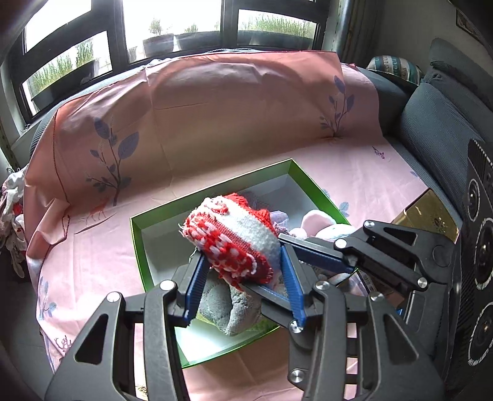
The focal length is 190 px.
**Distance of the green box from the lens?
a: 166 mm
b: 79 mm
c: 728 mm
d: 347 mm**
d: 347 mm

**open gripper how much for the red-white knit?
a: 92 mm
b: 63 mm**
b: 63 mm

